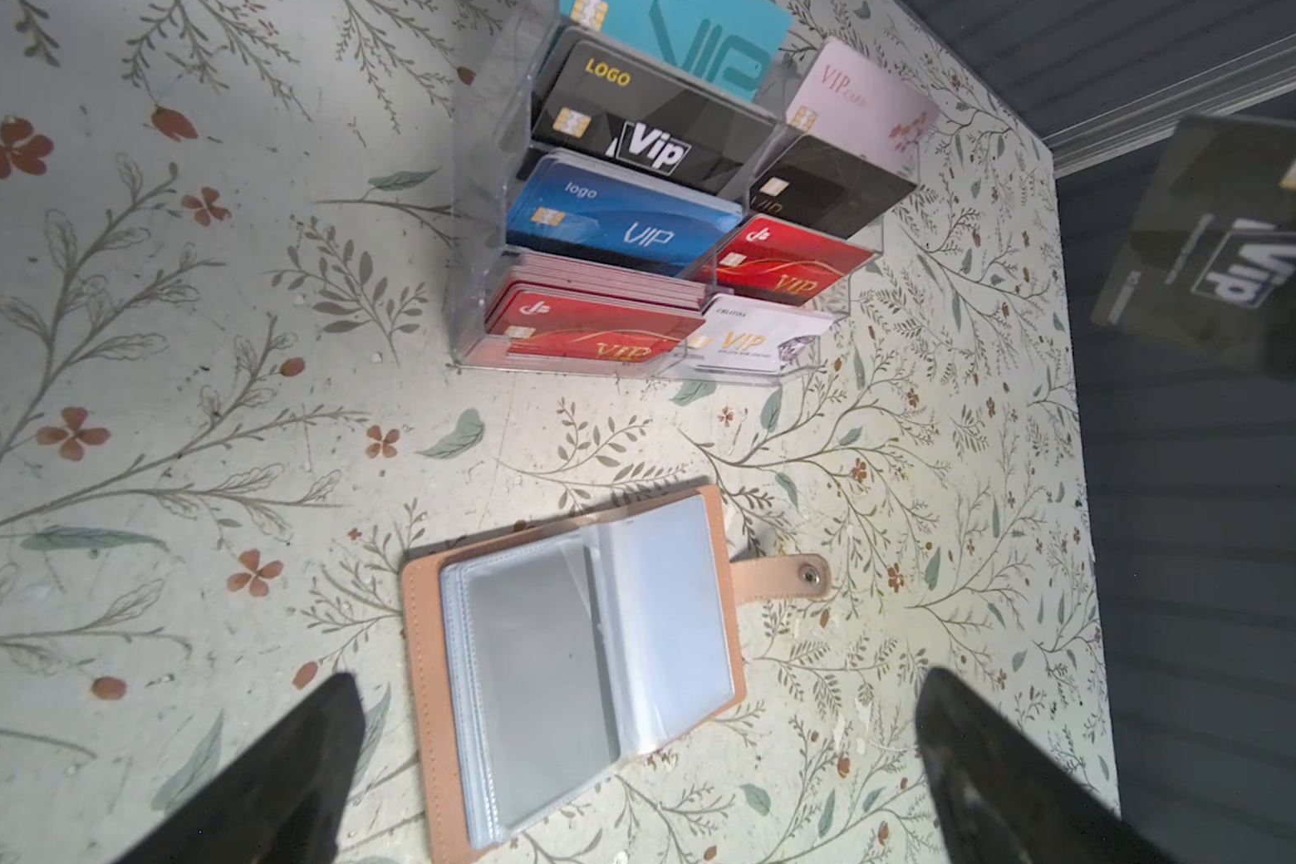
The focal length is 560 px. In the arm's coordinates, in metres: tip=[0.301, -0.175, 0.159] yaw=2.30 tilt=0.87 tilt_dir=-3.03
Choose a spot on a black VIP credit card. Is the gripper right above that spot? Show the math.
Black VIP credit card: pixel (1253, 246)
Where the gripper would land: (412, 601)
Gap right in the image ≈ 0.174 m
Gap up in the image ≈ 0.099 m
Image right, in the arm's axes = (cos(yaw), sin(yaw)) = (cos(2.30), sin(2.30)) = (-0.666, 0.746)
Image up, in the arm's axes = (-sin(yaw), cos(yaw)) = (-0.746, -0.666)
Move = gap right × image right + gap up × image up = 0.174 × (-0.666, 0.746) + 0.099 × (-0.746, -0.666) = (-0.190, 0.064) m
Target = tip + move = (0.301, -0.175) + (-0.190, 0.064) = (0.111, -0.111) m
Length of the move = √((-0.190)² + 0.064²) = 0.200 m
Lined up (within 0.02 m)? 0.200 ≥ 0.02, so no
